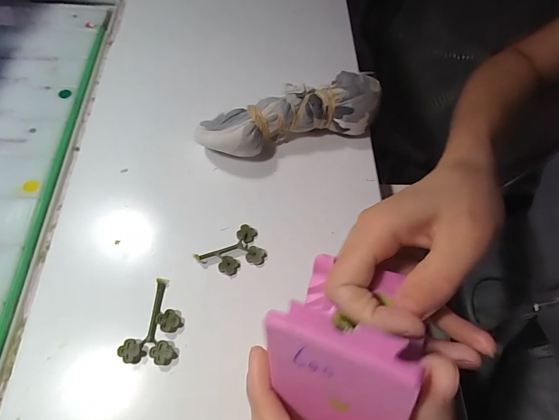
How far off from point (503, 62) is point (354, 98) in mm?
132

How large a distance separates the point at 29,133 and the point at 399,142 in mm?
1071

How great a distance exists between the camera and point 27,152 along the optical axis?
275 mm

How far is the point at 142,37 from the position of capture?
0.744 metres

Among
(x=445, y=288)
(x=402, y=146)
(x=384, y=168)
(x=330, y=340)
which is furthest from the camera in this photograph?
(x=402, y=146)

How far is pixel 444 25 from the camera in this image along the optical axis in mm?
933

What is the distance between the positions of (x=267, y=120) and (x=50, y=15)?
0.266 meters

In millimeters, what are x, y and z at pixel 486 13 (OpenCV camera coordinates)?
(585, -555, 963)

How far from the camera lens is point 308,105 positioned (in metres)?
0.275

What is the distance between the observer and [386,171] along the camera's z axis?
3.288 feet

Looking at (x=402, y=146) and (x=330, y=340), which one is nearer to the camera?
(x=330, y=340)

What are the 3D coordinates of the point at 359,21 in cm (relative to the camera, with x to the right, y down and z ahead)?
(18.1, -42.5, 77.1)

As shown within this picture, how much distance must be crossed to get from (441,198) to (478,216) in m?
0.018

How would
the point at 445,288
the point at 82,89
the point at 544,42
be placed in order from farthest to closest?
the point at 82,89, the point at 544,42, the point at 445,288

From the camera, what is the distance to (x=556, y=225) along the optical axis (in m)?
0.215

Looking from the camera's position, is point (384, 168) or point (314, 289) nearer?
point (314, 289)

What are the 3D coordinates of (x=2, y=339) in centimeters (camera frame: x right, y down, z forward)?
(-17.5, 8.2, 21.6)

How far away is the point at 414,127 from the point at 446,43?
253 millimetres

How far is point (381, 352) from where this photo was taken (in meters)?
0.115

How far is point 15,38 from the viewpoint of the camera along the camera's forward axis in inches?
13.08

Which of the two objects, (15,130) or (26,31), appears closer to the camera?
(15,130)

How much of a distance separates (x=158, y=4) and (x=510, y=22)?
99.7cm

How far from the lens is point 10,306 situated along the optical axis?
0.224 meters
